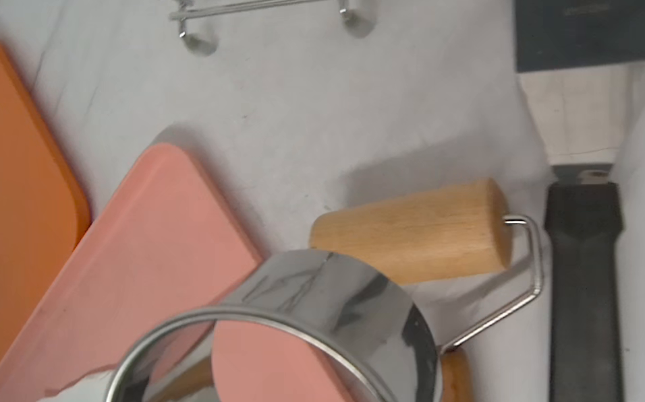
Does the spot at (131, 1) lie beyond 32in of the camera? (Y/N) N
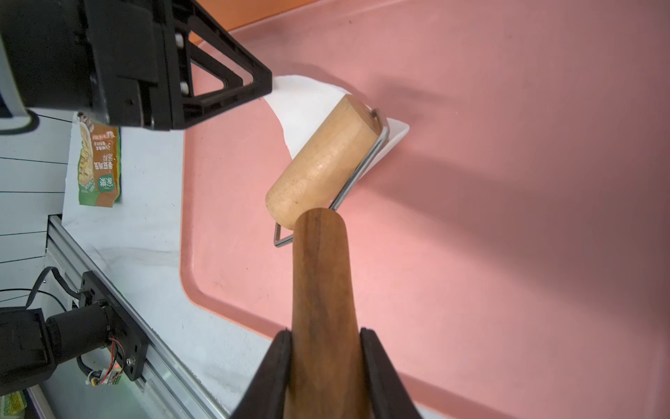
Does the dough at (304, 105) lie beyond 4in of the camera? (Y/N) Y
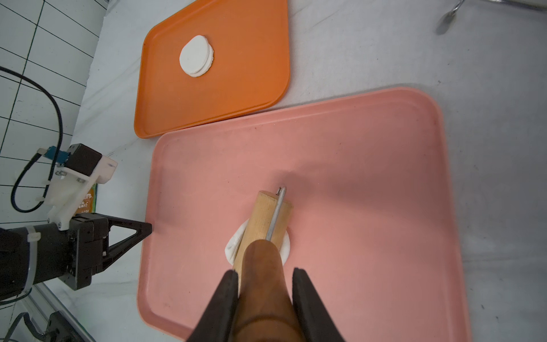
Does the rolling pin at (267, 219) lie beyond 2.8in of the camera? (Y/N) Y
